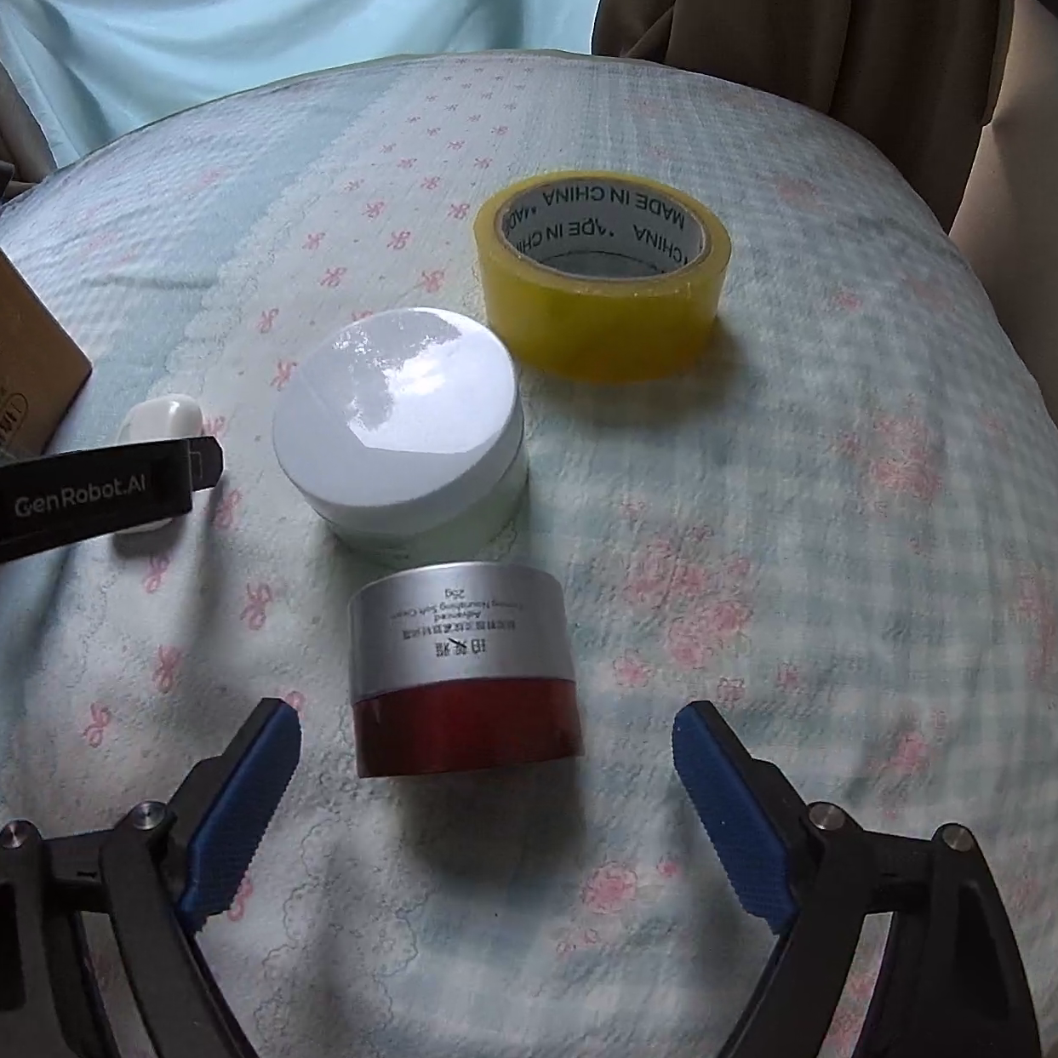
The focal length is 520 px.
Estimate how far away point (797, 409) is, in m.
0.157
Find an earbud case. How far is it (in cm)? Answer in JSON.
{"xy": [163, 420], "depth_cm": 16.9}
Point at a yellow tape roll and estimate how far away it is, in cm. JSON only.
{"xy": [602, 283], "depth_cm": 13.9}
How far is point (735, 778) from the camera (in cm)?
7.8
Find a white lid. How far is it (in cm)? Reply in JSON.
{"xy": [397, 411], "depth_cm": 12.6}
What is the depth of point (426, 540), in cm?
13.5
